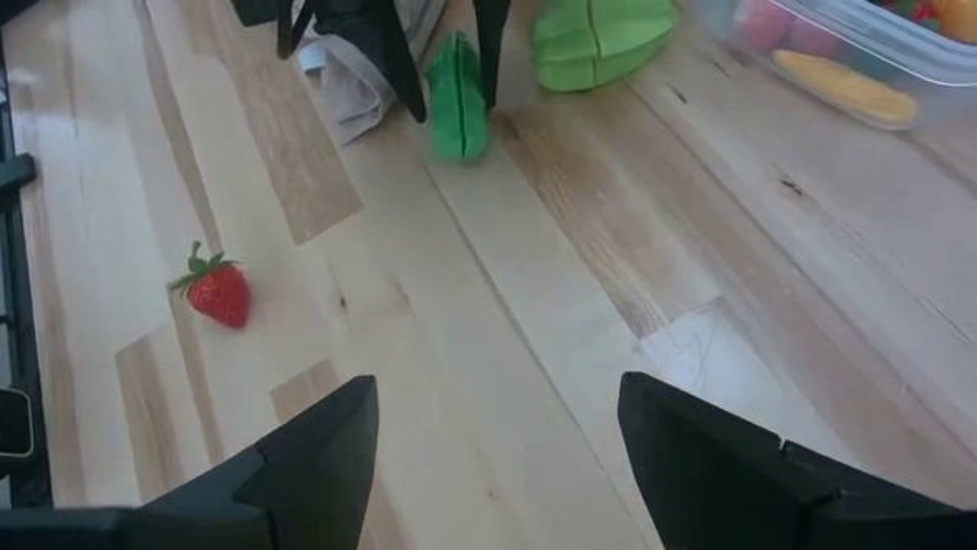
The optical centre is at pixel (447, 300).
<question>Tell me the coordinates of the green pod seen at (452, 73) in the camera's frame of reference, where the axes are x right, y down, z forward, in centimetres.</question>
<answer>(0.2, -12.8, 30.1)</answer>
